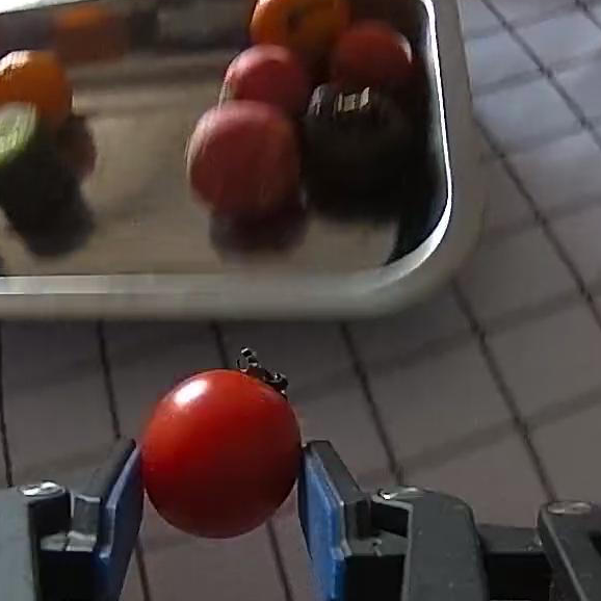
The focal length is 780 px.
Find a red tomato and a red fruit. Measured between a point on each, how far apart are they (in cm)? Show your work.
Red tomato: at (220, 442), depth ≈ 12.6 cm
Red fruit: at (272, 76), depth ≈ 28.5 cm
Difference in the image plane ≈ 10.2 cm
Depth difference = 28.5 − 12.6 = 15.9 cm
Distance = √(difference in the image plane² + depth difference²) = √(10.2² + 15.9²) = 18.9 cm
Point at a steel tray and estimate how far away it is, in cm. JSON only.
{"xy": [146, 57], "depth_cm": 34.7}
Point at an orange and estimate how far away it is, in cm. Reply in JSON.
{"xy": [302, 10], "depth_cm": 30.0}
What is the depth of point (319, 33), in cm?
30.0
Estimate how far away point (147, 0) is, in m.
0.337
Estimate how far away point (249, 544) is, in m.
0.218
